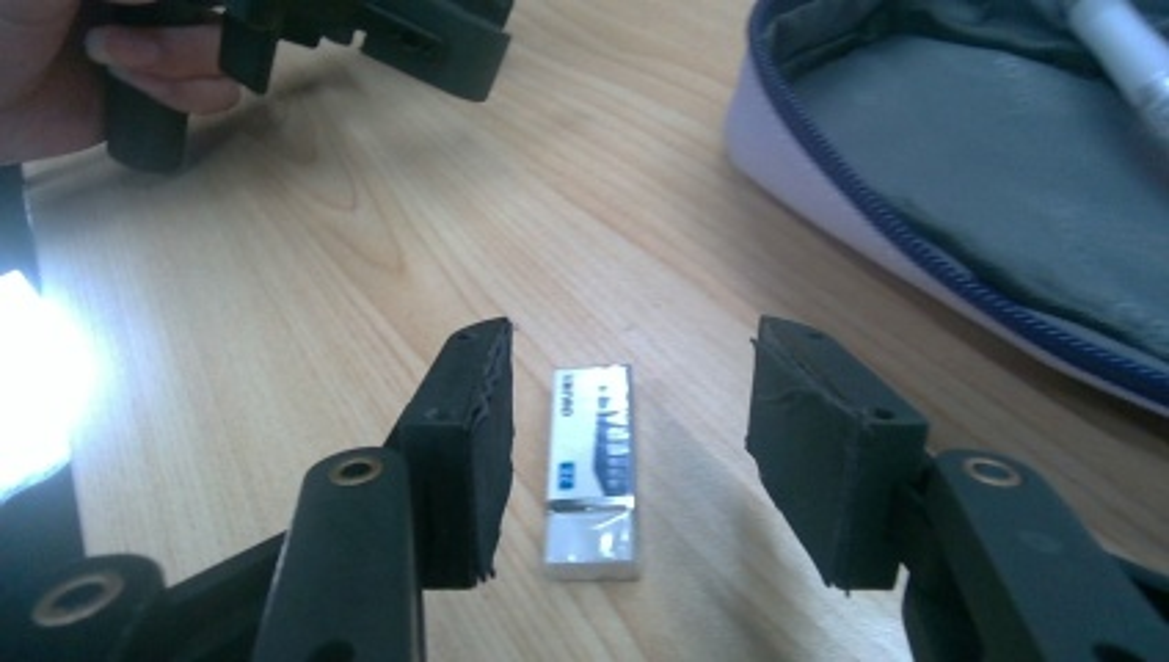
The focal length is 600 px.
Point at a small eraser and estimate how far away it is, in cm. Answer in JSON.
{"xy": [591, 533], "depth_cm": 11.3}
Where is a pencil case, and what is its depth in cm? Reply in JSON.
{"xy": [936, 128], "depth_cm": 16.7}
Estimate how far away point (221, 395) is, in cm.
16.2
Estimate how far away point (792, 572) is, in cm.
11.3
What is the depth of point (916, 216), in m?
0.140
